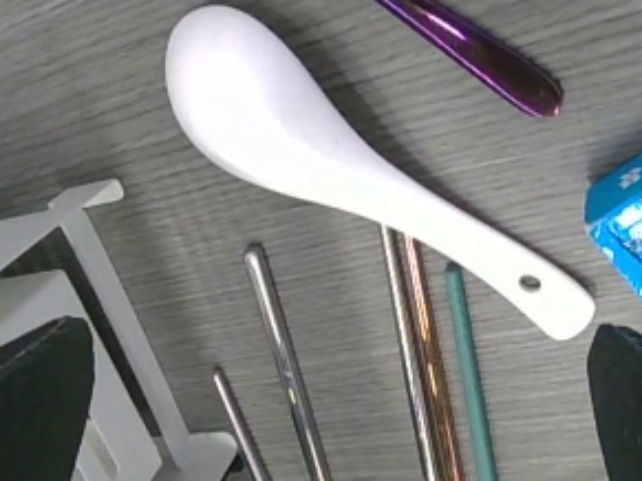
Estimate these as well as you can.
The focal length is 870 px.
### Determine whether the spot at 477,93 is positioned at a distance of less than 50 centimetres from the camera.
Yep

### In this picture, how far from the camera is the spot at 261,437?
30.4 centimetres

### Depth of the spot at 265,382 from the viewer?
29.1 centimetres

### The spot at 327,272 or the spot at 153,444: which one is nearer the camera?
The spot at 327,272

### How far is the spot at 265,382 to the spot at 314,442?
2.6 centimetres

